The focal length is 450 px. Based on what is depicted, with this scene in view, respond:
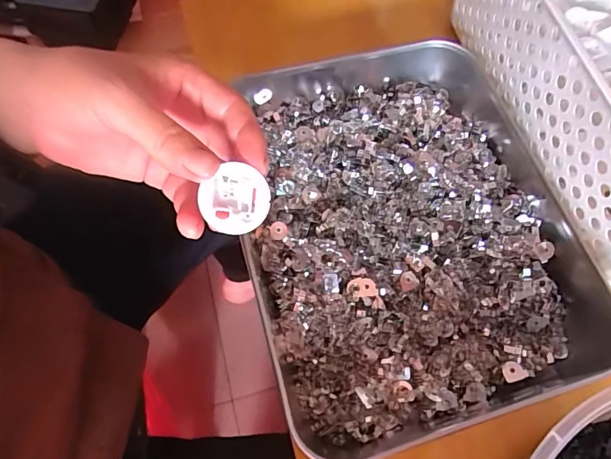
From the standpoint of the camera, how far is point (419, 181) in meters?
0.307

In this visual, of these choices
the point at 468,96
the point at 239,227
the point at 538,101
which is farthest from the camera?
the point at 468,96

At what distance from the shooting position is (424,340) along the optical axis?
0.909 ft

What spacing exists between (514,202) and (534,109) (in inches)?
2.53

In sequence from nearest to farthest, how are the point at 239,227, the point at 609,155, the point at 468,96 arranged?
the point at 239,227, the point at 609,155, the point at 468,96

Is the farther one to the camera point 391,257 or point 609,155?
point 391,257

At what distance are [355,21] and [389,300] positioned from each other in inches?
11.07

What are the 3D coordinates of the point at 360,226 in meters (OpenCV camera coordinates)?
(0.037, -0.002, 0.308)

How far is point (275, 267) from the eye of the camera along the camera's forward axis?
287 mm

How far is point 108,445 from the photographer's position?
27.8cm

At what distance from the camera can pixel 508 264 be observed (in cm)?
29.0

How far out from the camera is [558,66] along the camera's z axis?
10.35 inches

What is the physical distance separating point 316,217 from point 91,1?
1.060 feet

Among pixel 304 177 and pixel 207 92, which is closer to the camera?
pixel 207 92

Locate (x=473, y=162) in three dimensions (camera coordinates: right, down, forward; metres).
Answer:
(0.117, -0.047, 0.313)

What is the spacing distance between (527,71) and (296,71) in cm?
15.5

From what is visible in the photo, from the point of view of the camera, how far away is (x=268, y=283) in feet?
0.925

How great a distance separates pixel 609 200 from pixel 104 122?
0.887 feet

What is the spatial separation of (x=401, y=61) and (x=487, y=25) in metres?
0.067

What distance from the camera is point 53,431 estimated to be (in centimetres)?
23.9

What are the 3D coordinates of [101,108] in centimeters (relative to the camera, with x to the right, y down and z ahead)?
(-9.2, -5.5, 20.6)

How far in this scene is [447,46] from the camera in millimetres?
336

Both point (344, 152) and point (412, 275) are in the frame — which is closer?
point (412, 275)
